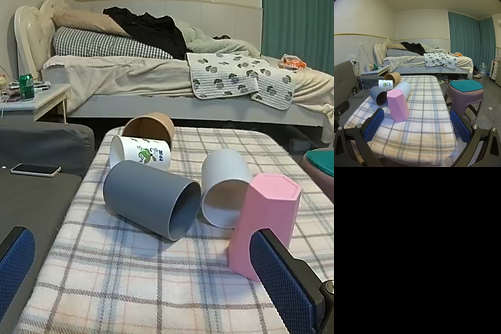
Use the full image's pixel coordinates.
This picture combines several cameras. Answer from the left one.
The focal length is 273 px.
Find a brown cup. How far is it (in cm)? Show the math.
Pixel: (149, 128)
Endpoints: (129, 121), (174, 132)
Size in pixels = √((174 - 129)² + (132 - 121)²) = 46 px
Physical size ≈ 8.0 cm
Depth = focal length · physical size / size in pixels = 273 · 8.0 / 46 = 47.5 cm
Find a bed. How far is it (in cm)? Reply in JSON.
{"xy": [187, 81], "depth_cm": 154.0}
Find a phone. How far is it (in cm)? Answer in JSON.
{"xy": [35, 169], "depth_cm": 85.6}
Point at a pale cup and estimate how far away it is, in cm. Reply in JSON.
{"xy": [224, 187], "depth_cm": 32.2}
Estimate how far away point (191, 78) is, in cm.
151.2
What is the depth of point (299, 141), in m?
1.80
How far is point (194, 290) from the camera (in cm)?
23.2
